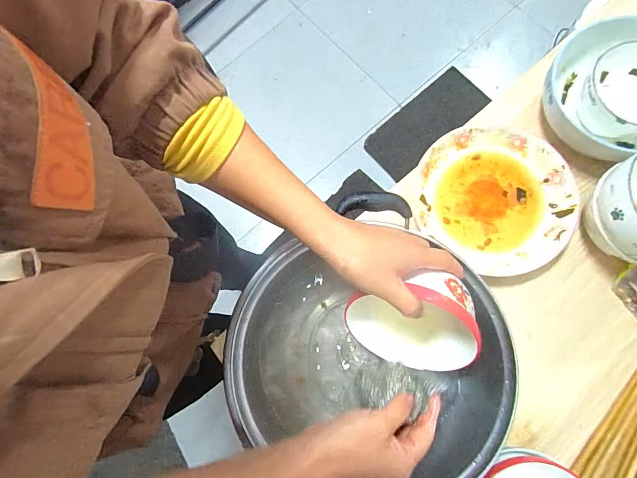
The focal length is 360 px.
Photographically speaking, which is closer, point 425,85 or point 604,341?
point 604,341

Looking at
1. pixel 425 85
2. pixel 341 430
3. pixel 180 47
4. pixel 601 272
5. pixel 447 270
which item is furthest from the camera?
pixel 425 85

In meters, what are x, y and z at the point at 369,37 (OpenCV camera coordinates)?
(0.195, -0.778, 1.385)

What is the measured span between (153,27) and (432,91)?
128.9cm

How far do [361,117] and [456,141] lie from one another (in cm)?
87.7

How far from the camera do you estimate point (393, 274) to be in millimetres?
296

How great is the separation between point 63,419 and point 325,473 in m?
0.187

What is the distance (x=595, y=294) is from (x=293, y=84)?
1245 mm

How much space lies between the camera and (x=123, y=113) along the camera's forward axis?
0.753 ft

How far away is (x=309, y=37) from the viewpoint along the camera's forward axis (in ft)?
4.588

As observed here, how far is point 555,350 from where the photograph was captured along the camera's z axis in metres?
0.448

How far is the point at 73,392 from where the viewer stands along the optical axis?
0.155 m

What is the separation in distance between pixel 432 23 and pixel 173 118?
4.863ft

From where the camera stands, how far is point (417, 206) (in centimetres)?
48.2

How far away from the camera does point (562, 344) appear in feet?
1.476

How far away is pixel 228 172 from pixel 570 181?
17.29 inches

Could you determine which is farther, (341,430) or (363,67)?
(363,67)

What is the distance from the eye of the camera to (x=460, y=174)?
49.7 centimetres

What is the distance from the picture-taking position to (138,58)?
0.214m

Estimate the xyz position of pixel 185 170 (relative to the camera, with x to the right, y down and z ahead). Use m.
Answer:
(-0.098, -0.051, 0.264)

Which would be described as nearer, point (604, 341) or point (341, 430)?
point (341, 430)

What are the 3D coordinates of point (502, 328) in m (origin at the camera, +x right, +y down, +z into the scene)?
(0.181, 0.088, 0.353)

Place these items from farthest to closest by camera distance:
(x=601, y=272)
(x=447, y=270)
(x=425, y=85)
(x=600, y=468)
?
(x=425, y=85)
(x=601, y=272)
(x=600, y=468)
(x=447, y=270)
